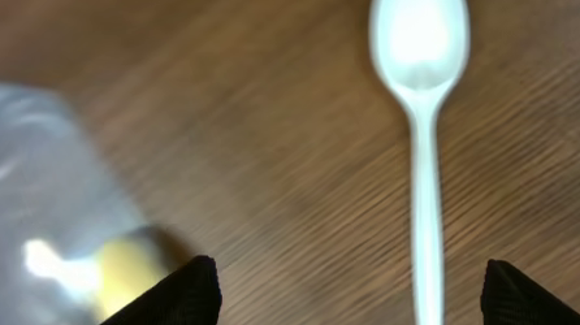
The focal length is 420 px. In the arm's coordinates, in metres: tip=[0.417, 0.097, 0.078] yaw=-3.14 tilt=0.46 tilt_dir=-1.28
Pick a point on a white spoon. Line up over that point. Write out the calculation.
White spoon: at (419, 21)
Where the gripper would land: (378, 208)
Error right in the image ≈ 0.017 m
Error up in the image ≈ 0.077 m
Image right, in the arm's axes = (cos(yaw), sin(yaw)) = (cos(-3.14), sin(-3.14)) = (-1.000, -0.002)
Image up, in the arm's axes = (-sin(yaw), cos(yaw)) = (0.002, -1.000)
Move = error right × image right + error up × image up = 0.017 × (-1.000, -0.002) + 0.077 × (0.002, -1.000) = (-0.017, -0.077) m
New position = tip + move = (0.417, 0.097) + (-0.017, -0.077) = (0.400, 0.020) m
Length of the move = √((-0.017)² + (-0.077)²) = 0.079 m
Lined up already (within 0.02 m)? 0.079 ≥ 0.02, so no
